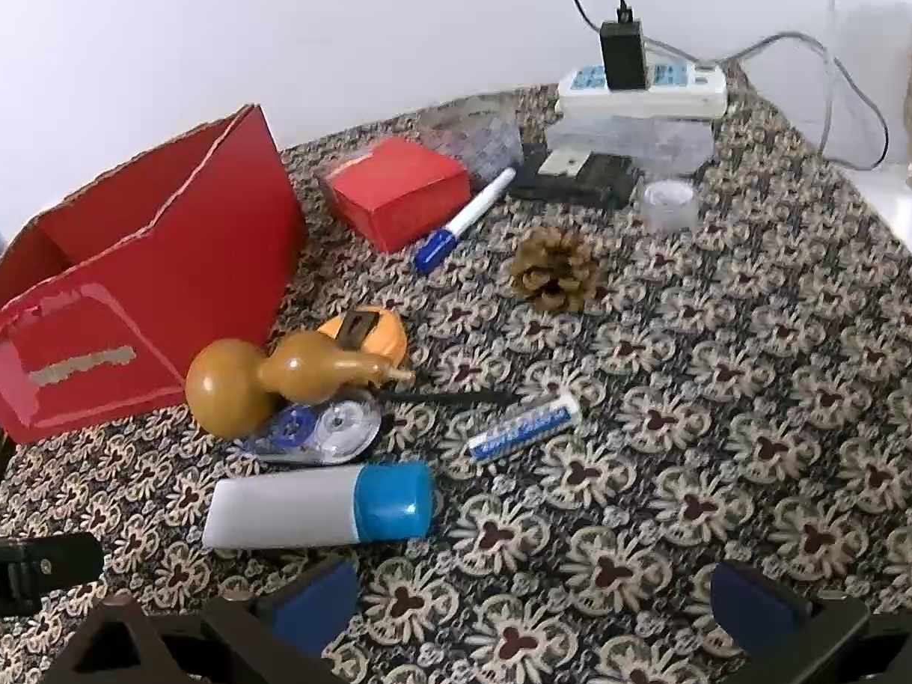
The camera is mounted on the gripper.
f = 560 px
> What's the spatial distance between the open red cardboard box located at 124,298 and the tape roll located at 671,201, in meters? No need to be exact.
0.36 meters
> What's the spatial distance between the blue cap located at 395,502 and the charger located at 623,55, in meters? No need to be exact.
0.44 meters
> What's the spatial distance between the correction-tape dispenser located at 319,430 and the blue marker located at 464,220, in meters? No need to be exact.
0.19 meters
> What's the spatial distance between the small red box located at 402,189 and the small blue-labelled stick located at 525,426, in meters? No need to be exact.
0.22 meters
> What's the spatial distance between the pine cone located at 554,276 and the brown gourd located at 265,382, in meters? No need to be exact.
0.17 meters
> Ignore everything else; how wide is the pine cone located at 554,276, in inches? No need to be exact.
2 inches
